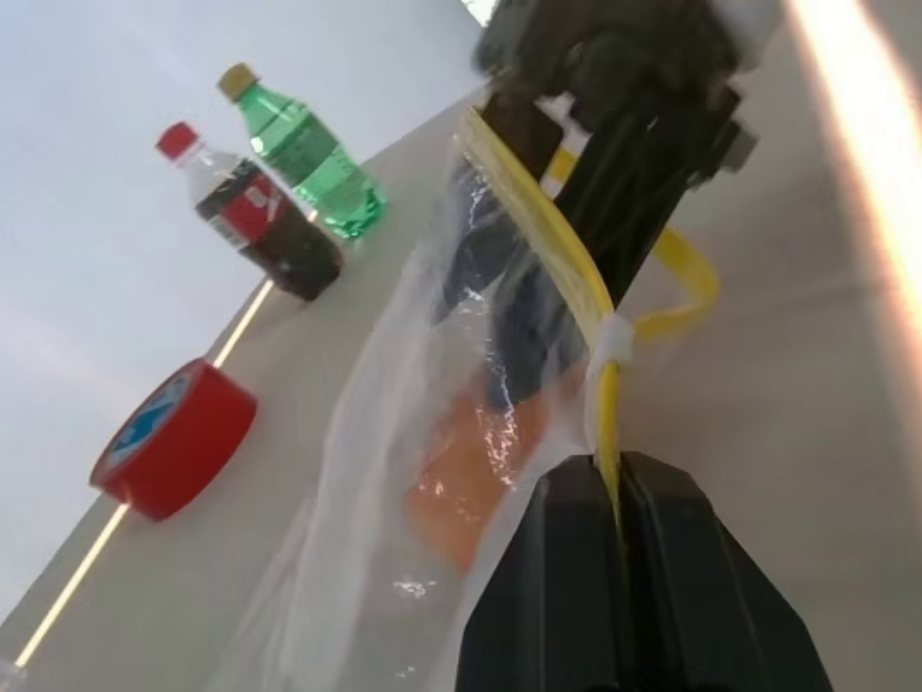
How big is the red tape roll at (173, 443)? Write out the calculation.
Physical span ≈ 10.9 cm
Edge pixels: (127, 502), (227, 377)
Span in pixels = √((227 − 127)² + (502 − 377)²) = 160 px
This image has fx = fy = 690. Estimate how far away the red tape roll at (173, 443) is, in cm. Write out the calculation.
Distance = focal length × physical span / span in pixels = 690 × 10.9 / 160 = 47.0 cm
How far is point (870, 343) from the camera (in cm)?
18.7
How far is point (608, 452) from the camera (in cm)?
9.2
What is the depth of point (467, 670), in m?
0.064
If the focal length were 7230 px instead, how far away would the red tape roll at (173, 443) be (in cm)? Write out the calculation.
Distance = focal length × physical span / span in pixels = 7230 × 10.9 / 160 = 492.5 cm
